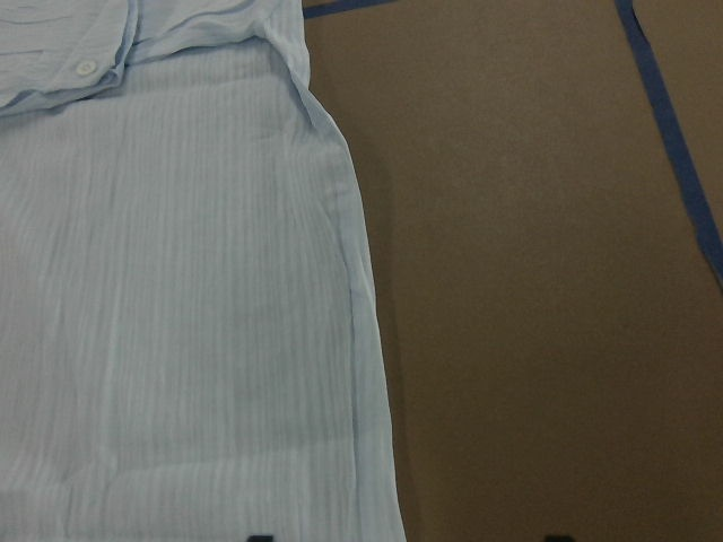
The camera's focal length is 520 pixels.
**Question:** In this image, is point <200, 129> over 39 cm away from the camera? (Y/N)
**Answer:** N

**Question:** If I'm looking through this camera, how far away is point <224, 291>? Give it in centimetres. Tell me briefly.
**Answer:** From the viewpoint of this photo, point <224, 291> is 25.7 cm away.

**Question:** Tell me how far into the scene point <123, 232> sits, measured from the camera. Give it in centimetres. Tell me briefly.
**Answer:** Point <123, 232> has a depth from the camera of 28.1 cm.

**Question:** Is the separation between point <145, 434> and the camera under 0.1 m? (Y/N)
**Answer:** N

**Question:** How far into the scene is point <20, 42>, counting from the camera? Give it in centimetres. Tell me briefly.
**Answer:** The distance from the camera to point <20, 42> is 35.8 cm.

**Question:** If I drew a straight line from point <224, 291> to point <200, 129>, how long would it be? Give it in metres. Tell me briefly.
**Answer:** The distance from point <224, 291> to point <200, 129> is 0.104 m.

